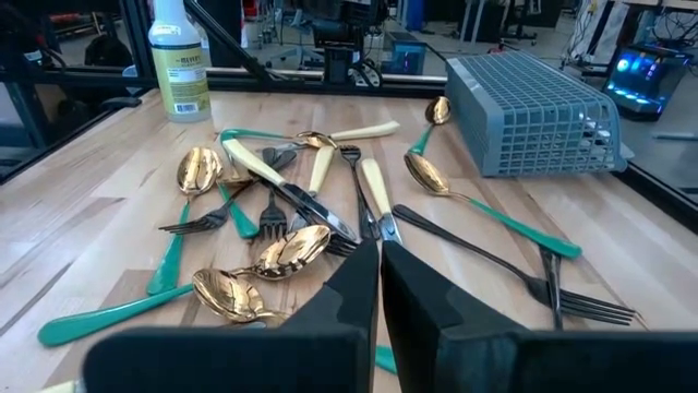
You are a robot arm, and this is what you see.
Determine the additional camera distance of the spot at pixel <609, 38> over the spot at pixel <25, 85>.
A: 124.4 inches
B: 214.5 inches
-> A
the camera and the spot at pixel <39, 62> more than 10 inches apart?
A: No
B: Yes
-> B
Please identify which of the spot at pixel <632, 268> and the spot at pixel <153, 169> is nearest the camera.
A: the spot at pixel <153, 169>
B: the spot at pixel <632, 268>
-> B
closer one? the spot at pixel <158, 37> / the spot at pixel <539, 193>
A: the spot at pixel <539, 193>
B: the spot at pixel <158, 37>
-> A
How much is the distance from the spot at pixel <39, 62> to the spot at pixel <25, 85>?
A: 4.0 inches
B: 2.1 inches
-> B
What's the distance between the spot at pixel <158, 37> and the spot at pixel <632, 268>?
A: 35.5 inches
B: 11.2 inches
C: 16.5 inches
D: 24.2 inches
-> D
